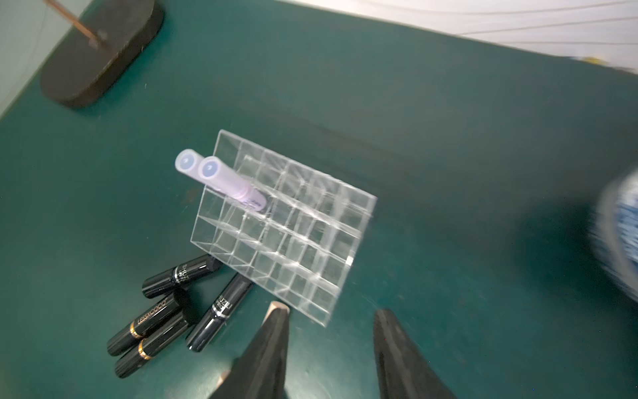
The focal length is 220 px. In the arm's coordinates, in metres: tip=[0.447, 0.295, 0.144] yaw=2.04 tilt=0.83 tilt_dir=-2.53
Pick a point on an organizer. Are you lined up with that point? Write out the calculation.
Organizer: at (291, 247)
Spot straight below the gripper: (346, 301)
Error right in the picture ≈ -0.056 m
Error up in the picture ≈ 0.047 m
Picture right, in the arm's axes = (cos(yaw), sin(yaw)) = (cos(2.04), sin(2.04)) = (-0.452, 0.892)
Picture up, in the arm's axes = (-sin(yaw), cos(yaw)) = (-0.892, -0.452)
Move = error right · picture right + error up · picture up = -0.056 · (-0.452, 0.892) + 0.047 · (-0.892, -0.452) = (-0.017, -0.071) m
New position = tip + move = (0.447, 0.295) + (-0.017, -0.071) = (0.430, 0.224) m
Distance to move = √((-0.017)² + (-0.071)²) = 0.073 m
Lined up (within 0.02 m)? 0.073 ≥ 0.02, so no
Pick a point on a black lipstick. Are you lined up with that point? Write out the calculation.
Black lipstick: at (227, 302)
Spot straight below the gripper: (346, 301)
Error right in the picture ≈ -0.114 m
Error up in the picture ≈ -0.003 m
Picture right, in the arm's axes = (cos(yaw), sin(yaw)) = (cos(2.04), sin(2.04)) = (-0.452, 0.892)
Picture up, in the arm's axes = (-sin(yaw), cos(yaw)) = (-0.892, -0.452)
Move = error right · picture right + error up · picture up = -0.114 · (-0.452, 0.892) + (-0.003) · (-0.892, -0.452) = (0.054, -0.100) m
New position = tip + move = (0.447, 0.295) + (0.054, -0.100) = (0.501, 0.195) m
Distance to move = √(0.054² + (-0.100)²) = 0.114 m
Lined up (within 0.02 m)? 0.114 ≥ 0.02, so no
